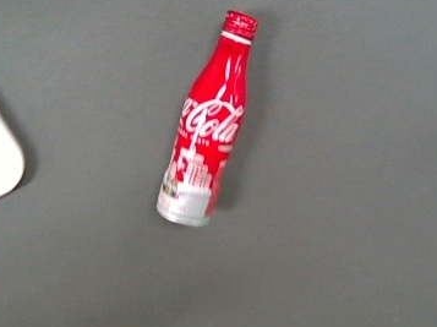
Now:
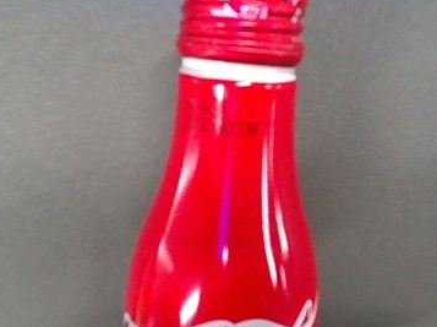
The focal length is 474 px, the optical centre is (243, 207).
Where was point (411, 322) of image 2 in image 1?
[275, 137]
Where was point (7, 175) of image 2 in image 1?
[131, 58]
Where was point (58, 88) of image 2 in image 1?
[155, 29]
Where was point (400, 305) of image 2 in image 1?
[271, 129]
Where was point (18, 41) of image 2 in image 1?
[144, 10]
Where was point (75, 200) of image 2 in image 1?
[154, 70]
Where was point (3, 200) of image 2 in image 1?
[128, 67]
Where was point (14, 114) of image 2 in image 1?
[138, 36]
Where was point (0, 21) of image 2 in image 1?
[139, 3]
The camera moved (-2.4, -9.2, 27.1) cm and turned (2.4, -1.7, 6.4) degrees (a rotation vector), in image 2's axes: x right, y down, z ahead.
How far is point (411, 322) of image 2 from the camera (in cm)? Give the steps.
Same point in image 1: (275, 137)
Lens distortion: small
With the camera's turn undone = (275, 137) rotated by (-2.4, 1.7, -6.4) degrees = (282, 153)
Disparity in y = 153 − 322 = -169 px
Pixels from centre = 153 − 207 = -54 px
Depth = (focal length × move down − pixels from centre × move ahead) / disparity = (474 × (-9.2) − (-54) × 27.1) / (-169) = (-4360.8 − (-1463.4)) / (-169) = -2897.4 / (-169) = 17.1 cm
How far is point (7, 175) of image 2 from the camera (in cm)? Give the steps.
Same point in image 1: (131, 58)
Lens distortion: small
With the camera's turn undone = (131, 58) rotated by (-2.4, 1.7, -6.4) degrees = (132, 93)
Disparity in x = 132 − 7 = 125 px
Pixels from centre = 132 − 243 = -111 px
Depth = (focal length × move right − pixels from centre × move ahead) / disparity = (474 × (-2.4) − (-111) × 27.1) / 125 = (-1137.6 − (-3008.1)) / 125 = 1870.5 / 125 = 15.0 cm
